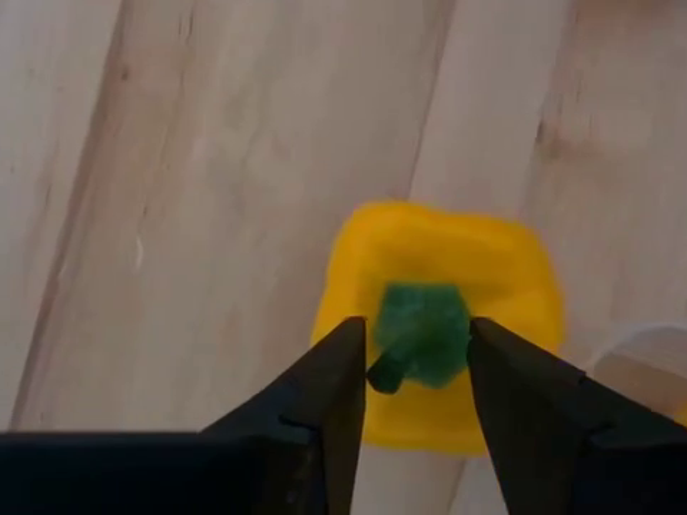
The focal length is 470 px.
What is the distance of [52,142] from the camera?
203mm

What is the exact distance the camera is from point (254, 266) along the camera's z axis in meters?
0.196

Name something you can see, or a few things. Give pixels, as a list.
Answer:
- yellow bell pepper (435, 336)

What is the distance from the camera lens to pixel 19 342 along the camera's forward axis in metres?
0.203

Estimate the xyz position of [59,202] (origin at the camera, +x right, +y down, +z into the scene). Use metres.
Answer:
(-0.118, -0.023, 0.203)

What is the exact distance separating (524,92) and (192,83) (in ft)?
0.457

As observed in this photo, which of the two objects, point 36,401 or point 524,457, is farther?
point 36,401

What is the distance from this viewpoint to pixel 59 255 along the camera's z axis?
202mm

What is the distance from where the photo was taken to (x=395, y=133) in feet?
0.633

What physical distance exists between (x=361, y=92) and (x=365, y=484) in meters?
0.163

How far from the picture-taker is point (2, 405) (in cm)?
20.3

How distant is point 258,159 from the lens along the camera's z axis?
7.75 inches

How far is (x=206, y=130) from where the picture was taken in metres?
0.199

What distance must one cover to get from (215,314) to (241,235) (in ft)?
0.113

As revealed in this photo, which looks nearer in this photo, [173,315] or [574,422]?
[574,422]

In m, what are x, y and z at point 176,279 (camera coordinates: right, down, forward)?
(-0.069, 0.009, 0.198)

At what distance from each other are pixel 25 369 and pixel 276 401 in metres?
0.185

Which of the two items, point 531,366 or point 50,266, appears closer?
point 531,366
